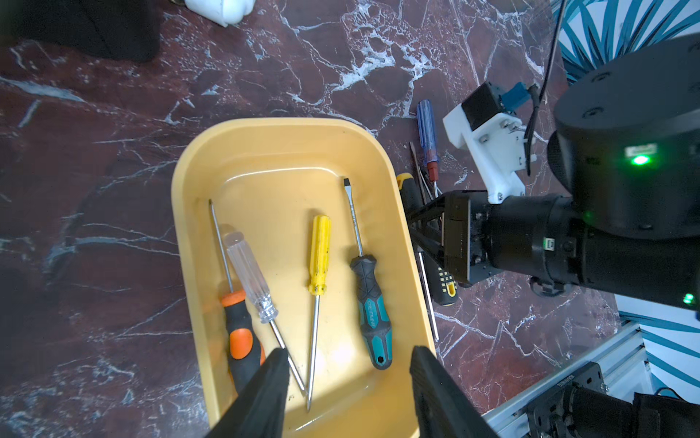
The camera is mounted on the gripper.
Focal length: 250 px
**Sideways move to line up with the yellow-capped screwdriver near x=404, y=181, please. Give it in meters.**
0.066 meters right

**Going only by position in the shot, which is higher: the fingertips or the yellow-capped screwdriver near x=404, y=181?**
the yellow-capped screwdriver near x=404, y=181

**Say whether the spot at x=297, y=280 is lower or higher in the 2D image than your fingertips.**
higher

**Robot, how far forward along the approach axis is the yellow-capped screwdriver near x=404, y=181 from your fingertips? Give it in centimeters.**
around 21.6 centimeters

